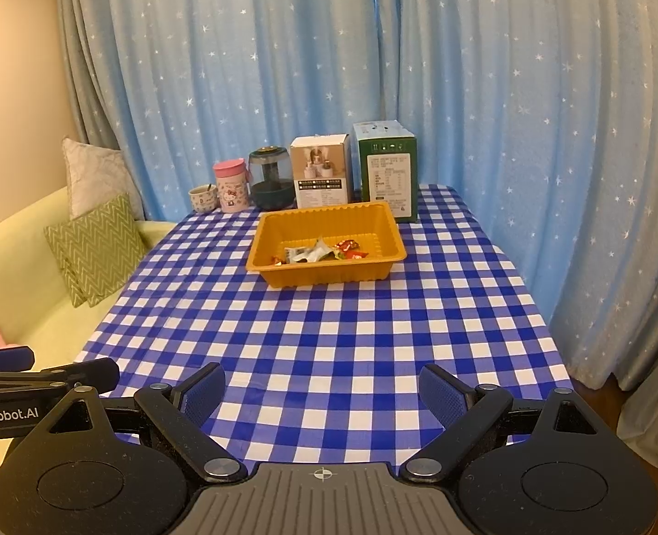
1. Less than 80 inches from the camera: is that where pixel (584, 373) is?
Yes
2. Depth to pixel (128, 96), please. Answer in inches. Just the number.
47.0
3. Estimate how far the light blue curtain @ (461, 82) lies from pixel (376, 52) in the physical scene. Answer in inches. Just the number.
10.2
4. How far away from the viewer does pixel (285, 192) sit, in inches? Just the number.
35.8
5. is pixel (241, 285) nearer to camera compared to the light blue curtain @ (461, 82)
Yes
